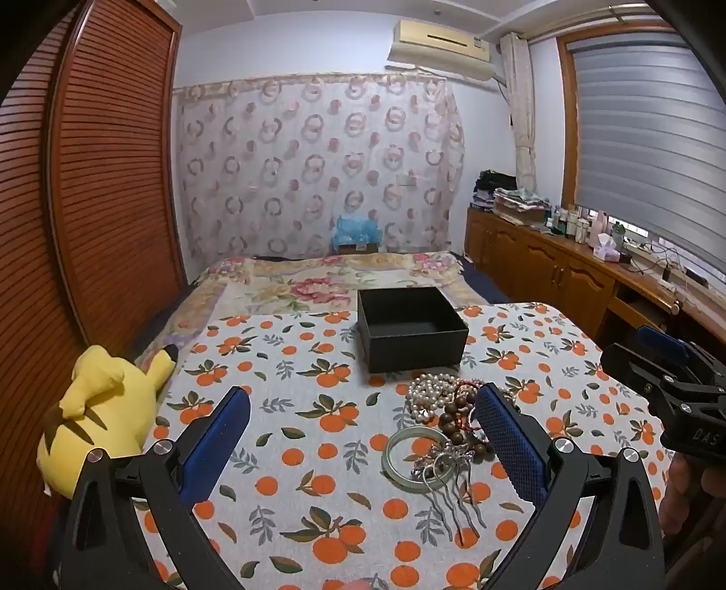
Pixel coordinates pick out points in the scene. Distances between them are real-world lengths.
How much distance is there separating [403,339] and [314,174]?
197.5 cm

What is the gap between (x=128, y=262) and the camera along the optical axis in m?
0.732

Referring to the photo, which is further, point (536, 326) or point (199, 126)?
point (199, 126)

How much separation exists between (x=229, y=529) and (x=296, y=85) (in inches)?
93.29

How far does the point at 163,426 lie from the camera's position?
24.3 centimetres

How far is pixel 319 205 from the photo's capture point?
206.1 centimetres

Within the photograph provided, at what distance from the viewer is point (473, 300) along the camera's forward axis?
1.158 metres

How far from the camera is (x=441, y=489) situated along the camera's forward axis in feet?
0.676

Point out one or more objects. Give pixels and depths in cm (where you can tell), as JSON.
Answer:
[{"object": "floral cover", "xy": [336, 282], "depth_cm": 131.3}, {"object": "green bangle", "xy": [414, 459]}, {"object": "yellow plush toy", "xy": [98, 409]}, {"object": "black box", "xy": [410, 334]}]

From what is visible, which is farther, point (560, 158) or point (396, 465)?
point (560, 158)

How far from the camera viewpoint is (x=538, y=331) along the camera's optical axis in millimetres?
424

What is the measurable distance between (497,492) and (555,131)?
236.0 cm

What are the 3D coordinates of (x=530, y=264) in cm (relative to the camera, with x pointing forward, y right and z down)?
(154.8, 107.5, -28.6)

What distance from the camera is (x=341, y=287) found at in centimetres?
126.3

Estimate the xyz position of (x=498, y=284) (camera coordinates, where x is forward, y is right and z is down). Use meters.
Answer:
(1.942, 1.030, -0.183)

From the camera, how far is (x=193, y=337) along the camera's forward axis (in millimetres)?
766

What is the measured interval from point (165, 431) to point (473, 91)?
276.0 cm

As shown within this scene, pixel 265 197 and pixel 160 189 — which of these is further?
pixel 265 197
